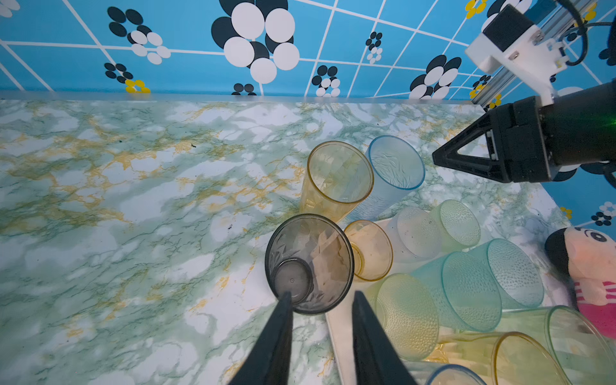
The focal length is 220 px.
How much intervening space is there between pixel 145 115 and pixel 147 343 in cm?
32.9

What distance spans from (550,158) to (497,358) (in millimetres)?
170

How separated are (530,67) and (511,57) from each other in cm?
1.8

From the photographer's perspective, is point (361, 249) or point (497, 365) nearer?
point (497, 365)

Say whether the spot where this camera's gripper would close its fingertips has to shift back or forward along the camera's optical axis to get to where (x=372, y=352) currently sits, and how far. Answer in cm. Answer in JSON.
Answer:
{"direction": "back", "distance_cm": 3.1}

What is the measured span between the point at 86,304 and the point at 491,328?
1.479 feet

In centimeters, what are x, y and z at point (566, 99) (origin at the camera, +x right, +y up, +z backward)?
(19.8, 5.9, -17.4)

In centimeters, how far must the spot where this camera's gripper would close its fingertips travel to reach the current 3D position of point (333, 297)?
11.5

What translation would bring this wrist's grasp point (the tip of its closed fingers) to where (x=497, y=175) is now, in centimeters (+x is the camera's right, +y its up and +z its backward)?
(16.9, 5.3, -11.3)

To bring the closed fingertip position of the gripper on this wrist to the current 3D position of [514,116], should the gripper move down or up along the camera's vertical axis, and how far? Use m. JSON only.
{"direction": "up", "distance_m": 0.102}

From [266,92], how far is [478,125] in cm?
42.8

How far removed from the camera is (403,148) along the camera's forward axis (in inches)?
12.36

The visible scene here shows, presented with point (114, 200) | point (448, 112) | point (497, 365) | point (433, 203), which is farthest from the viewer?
point (448, 112)

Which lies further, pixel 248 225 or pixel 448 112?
pixel 448 112

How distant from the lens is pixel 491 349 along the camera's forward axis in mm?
201

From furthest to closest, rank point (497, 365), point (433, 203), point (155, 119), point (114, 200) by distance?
point (433, 203)
point (155, 119)
point (114, 200)
point (497, 365)

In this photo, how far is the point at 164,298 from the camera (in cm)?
26.6

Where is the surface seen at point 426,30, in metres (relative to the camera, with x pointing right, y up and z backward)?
(0.242, 0.319, -0.498)

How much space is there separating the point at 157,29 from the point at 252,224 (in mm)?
338

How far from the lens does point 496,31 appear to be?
0.199m

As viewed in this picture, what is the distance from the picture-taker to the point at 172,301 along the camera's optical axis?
0.267 metres

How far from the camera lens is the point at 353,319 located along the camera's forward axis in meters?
0.087

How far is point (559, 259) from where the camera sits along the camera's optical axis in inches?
17.09

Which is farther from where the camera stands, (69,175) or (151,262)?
(69,175)

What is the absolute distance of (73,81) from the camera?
1.232 ft

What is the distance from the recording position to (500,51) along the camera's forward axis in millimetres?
199

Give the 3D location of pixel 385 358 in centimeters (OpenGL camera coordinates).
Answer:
(1.8, -4.8, -6.1)
